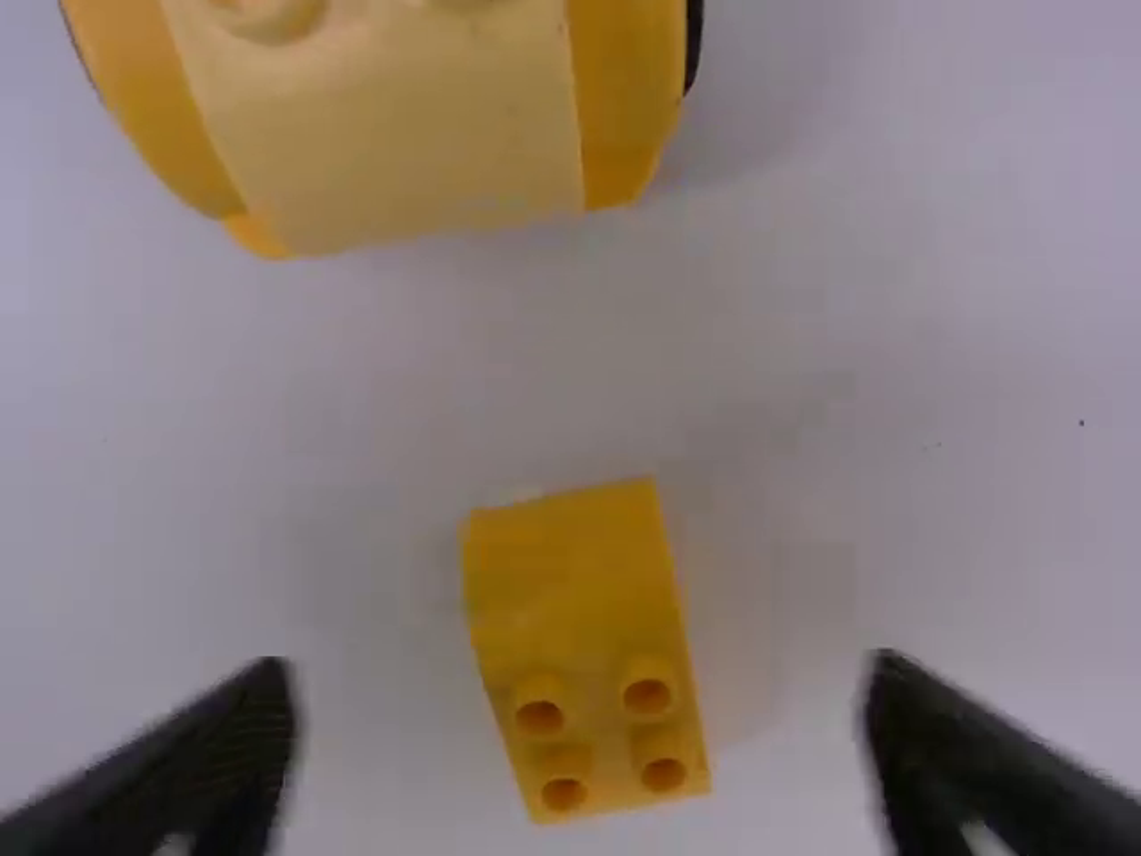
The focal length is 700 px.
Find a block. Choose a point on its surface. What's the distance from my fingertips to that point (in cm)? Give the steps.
Where the fingertips would meet: at (577, 692), depth ≈ 9.5 cm
Block: at (576, 628), depth ≈ 9.7 cm
Forward = object depth - fingertip depth = 9.7 - 9.5 = 0.2 cm
Right of the fingertips ≈ 0.0 cm
Down from the fingertips ≈ -0.8 cm
Straight-line distance = sqrt(forward^2 + right^2 + down^2) = sqrt(0.2^2 + 0.0^2 + (-0.8)^2) = 0.8 cm
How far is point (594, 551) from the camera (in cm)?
10.2
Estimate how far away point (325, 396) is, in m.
0.106
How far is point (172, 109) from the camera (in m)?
0.061
